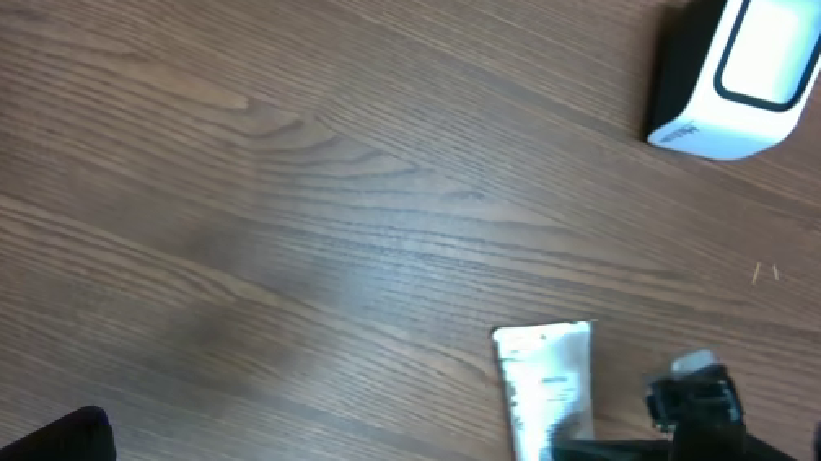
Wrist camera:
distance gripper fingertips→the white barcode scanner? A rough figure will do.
Approx. 407 mm.

